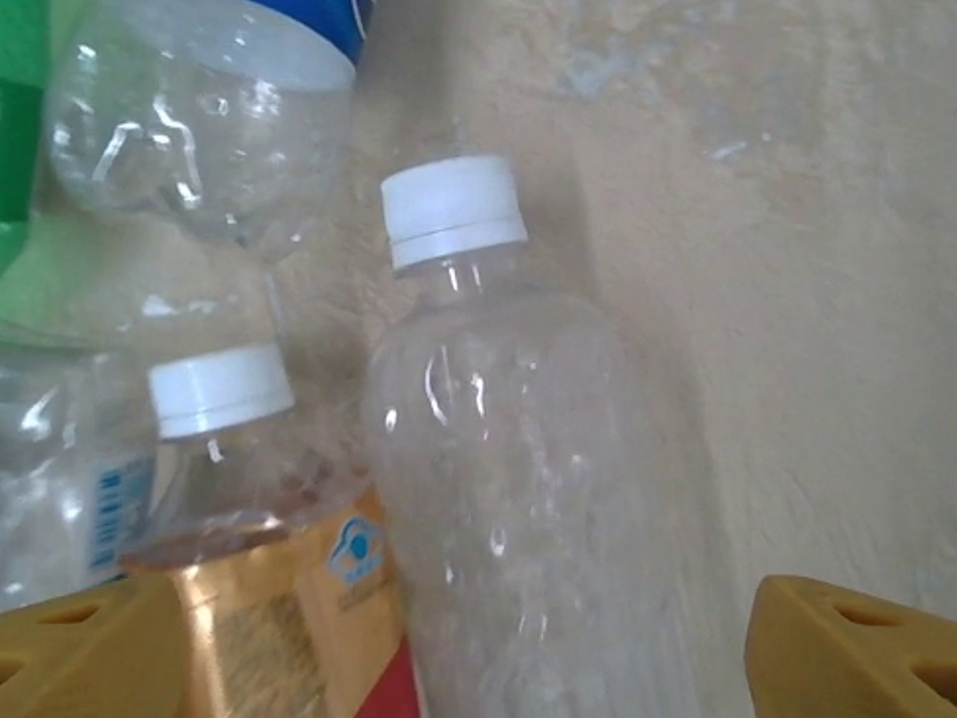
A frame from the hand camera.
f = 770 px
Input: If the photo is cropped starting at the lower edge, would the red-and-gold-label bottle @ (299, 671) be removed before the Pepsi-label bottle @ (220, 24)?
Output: yes
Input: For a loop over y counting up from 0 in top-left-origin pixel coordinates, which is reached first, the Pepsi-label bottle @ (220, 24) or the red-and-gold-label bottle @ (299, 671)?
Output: the Pepsi-label bottle
